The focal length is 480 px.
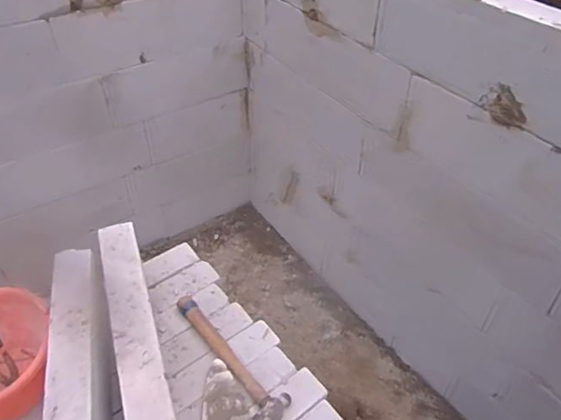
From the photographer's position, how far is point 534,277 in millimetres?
1059

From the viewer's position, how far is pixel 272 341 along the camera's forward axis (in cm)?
106.7

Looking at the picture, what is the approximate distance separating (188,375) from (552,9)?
0.962 metres

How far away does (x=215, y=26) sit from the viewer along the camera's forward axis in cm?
148.9

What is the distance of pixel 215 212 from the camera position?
6.481ft

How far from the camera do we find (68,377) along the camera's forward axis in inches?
30.79

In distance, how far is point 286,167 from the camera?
173.4 cm

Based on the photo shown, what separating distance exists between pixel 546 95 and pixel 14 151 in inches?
54.00

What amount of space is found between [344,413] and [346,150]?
82.9 centimetres

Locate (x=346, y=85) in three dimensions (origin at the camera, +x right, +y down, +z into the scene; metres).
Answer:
(0.179, -0.341, 1.295)

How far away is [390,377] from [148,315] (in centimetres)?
98.1

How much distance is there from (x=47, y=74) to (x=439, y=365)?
4.668 feet

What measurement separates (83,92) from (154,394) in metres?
0.980

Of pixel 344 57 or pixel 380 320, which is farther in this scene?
pixel 380 320

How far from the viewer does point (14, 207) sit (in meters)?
1.486

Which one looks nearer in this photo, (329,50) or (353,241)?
(329,50)

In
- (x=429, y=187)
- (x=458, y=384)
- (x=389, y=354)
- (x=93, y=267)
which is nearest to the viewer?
(x=93, y=267)

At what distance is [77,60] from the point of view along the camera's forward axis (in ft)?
4.359

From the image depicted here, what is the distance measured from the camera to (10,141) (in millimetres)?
1372

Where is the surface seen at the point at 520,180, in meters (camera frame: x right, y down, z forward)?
(0.486, -0.061, 0.974)

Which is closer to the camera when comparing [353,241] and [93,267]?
[93,267]

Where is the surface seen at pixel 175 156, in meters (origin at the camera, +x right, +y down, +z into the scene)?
(-0.381, -0.198, 1.731)

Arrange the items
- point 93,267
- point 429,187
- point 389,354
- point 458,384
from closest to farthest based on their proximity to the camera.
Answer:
point 93,267, point 429,187, point 458,384, point 389,354
